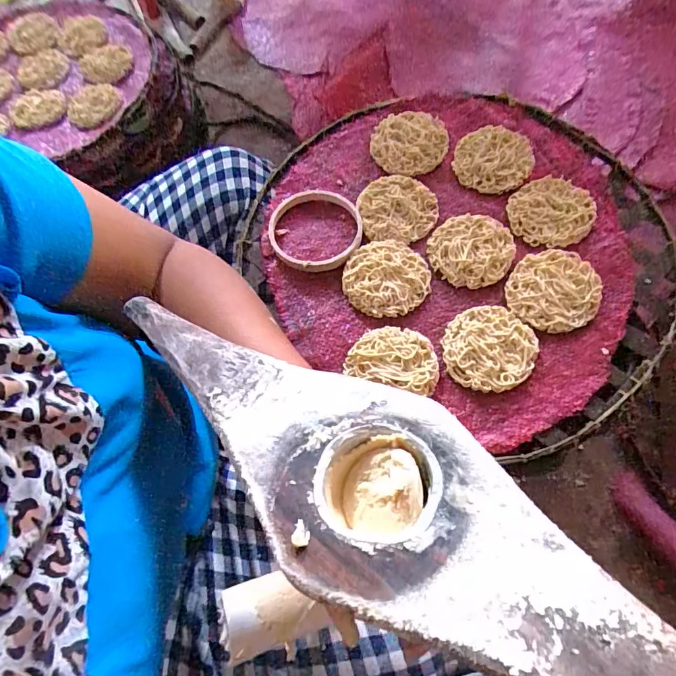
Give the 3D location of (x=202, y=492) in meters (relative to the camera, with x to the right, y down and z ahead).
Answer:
(-0.115, 0.130, 0.378)

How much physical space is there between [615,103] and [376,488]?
32.33 inches

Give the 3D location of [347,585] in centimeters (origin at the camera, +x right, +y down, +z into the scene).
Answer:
(0.2, 6.7, 12.1)

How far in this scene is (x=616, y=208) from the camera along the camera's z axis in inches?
16.41

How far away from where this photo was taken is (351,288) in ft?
1.33

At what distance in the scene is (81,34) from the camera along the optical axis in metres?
0.69

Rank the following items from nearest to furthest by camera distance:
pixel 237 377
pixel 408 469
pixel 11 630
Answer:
pixel 408 469 → pixel 237 377 → pixel 11 630

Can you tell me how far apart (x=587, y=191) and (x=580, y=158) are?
40 millimetres

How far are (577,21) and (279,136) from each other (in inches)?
21.03

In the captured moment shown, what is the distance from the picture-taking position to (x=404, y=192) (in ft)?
1.45

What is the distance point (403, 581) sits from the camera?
0.12 m

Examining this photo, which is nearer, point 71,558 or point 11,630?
point 11,630

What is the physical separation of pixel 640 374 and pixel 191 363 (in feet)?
1.15

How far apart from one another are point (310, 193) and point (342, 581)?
0.39 m

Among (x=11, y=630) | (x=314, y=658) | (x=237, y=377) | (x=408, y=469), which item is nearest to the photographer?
(x=408, y=469)

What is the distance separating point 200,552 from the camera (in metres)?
0.37

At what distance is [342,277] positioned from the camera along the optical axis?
41.2 centimetres

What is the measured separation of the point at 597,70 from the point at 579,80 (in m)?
0.04

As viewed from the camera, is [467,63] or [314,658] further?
[467,63]

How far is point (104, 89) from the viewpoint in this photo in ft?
2.14

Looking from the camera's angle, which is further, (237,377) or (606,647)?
(237,377)

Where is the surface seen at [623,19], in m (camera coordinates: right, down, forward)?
(0.477, -0.532, 0.749)

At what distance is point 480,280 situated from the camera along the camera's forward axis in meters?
0.40
